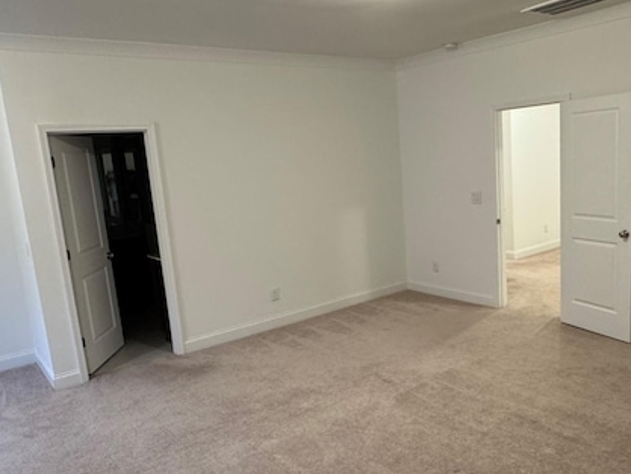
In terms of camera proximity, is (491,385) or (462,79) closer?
(491,385)

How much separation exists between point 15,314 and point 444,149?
4349 mm

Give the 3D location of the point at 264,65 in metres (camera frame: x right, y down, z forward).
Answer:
(-0.46, -1.58, 5.03)

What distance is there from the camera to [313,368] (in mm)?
4173

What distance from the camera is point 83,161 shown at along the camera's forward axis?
4830 mm

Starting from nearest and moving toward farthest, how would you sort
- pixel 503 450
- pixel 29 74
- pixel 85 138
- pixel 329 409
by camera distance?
1. pixel 503 450
2. pixel 329 409
3. pixel 29 74
4. pixel 85 138

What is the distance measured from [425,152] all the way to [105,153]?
3.48m

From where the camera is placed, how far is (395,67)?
19.4 ft

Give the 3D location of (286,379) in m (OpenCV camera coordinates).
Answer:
(-0.21, 1.07, 4.02)

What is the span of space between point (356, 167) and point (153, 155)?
2136 mm

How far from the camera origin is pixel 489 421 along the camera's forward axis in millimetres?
3055

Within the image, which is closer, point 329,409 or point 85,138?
point 329,409

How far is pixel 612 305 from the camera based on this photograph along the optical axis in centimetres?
407

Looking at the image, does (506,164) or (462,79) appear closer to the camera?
(462,79)

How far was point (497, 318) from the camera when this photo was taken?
16.2 feet

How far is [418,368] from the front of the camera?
3954mm

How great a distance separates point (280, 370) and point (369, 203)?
7.80 feet

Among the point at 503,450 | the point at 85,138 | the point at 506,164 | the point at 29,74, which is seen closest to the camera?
the point at 503,450

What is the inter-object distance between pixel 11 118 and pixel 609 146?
4.42 meters

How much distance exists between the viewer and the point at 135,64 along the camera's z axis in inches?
175

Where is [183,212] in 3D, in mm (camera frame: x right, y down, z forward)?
(-1119, -206, 4742)

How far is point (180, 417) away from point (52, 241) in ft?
5.64

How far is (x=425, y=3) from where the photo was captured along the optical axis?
3.58 m
